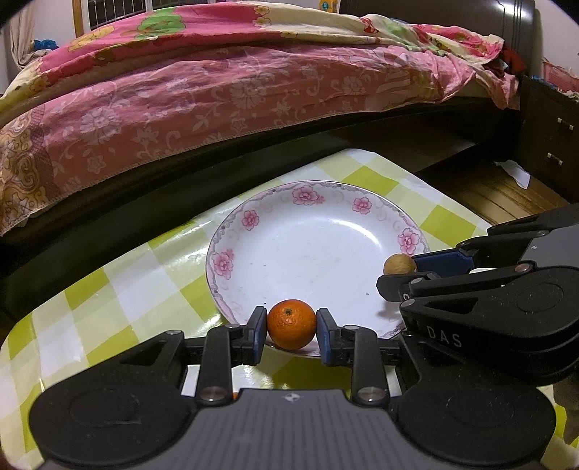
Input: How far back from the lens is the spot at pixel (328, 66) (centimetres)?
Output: 29.8 centimetres
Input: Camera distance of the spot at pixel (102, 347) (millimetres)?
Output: 183 millimetres
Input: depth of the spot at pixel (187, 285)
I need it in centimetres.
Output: 23.3 centimetres
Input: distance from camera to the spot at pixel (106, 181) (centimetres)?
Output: 22.8 centimetres
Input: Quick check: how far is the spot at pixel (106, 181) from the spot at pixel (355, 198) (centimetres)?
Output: 26.4 centimetres
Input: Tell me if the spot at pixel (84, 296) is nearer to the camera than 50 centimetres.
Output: yes
